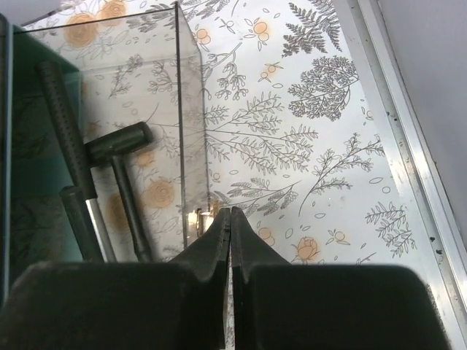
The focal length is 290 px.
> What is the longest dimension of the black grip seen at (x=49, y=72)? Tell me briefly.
Estimated 12.5 centimeters.
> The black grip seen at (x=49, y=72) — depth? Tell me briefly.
About 24.5 centimeters from the camera.
